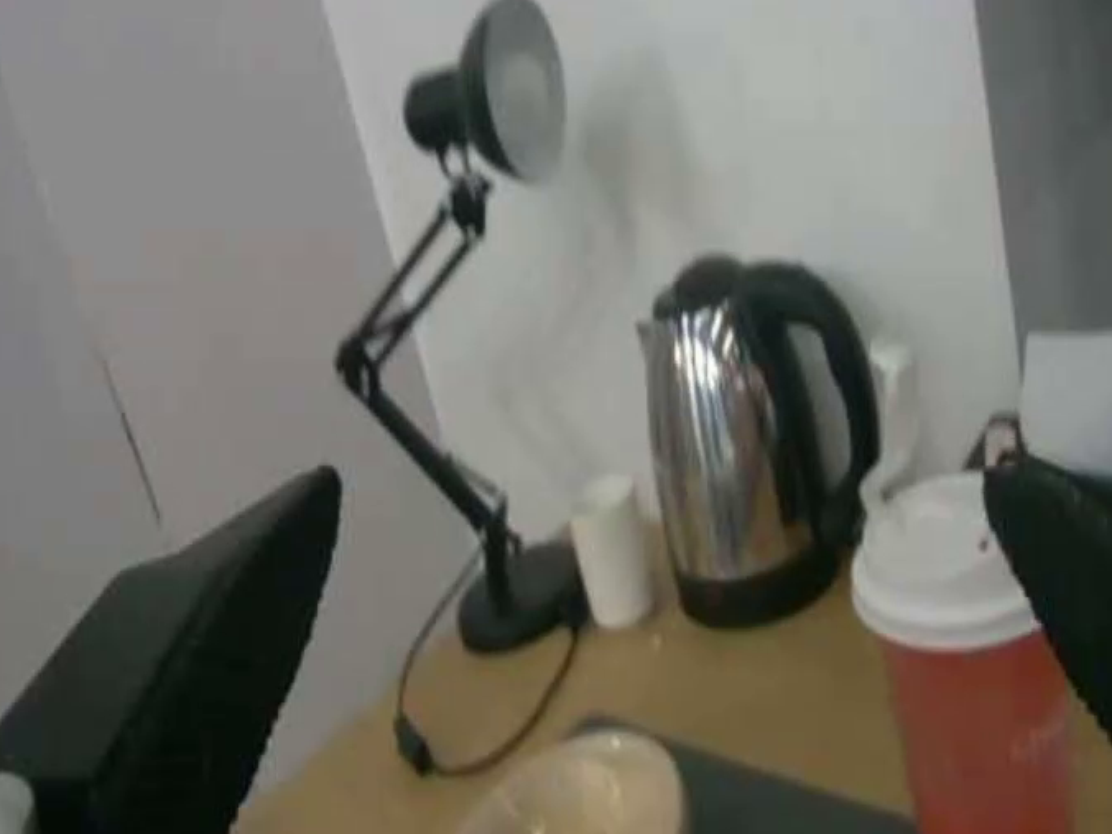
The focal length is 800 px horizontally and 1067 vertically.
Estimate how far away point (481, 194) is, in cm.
73.1
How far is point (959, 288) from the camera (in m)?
0.639
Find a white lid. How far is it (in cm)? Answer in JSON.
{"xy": [936, 586], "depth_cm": 31.9}
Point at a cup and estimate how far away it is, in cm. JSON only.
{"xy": [607, 525], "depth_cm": 74.2}
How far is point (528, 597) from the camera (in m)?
0.832
